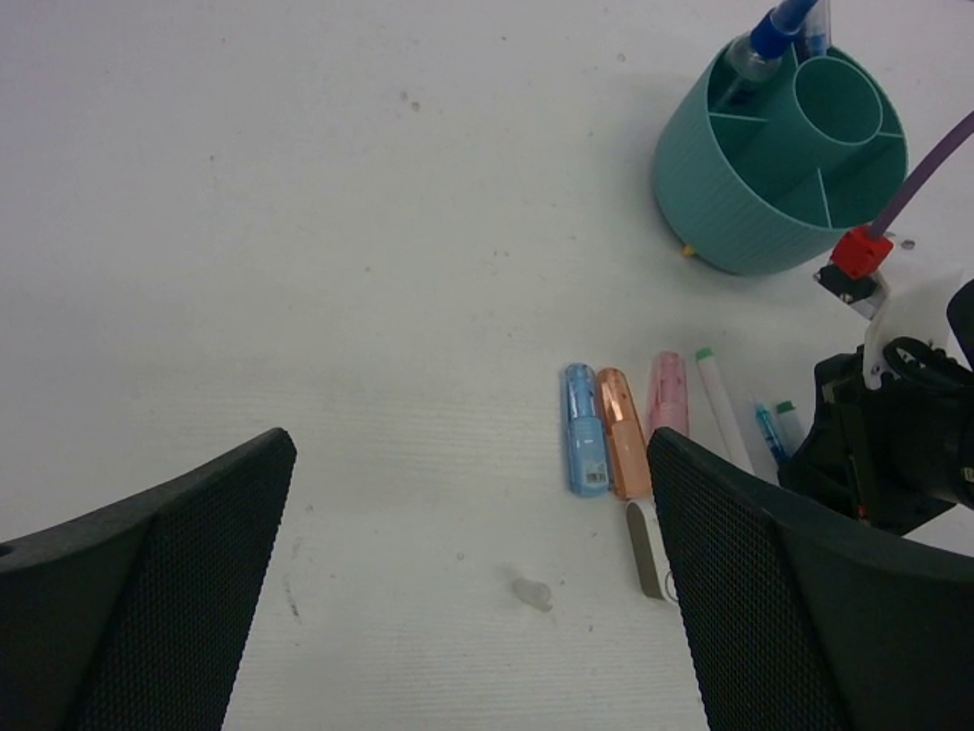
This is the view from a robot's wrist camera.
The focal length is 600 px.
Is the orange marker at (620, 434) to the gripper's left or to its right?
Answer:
Right
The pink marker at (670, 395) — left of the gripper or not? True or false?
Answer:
False
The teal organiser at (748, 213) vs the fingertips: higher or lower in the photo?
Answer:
Higher
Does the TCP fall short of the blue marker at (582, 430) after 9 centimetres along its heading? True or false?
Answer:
True
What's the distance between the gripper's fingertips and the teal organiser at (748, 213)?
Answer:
29.6 centimetres
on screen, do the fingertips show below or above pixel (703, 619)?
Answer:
Above
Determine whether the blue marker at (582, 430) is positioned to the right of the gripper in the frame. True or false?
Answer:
True
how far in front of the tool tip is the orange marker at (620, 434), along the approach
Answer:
14.3 centimetres
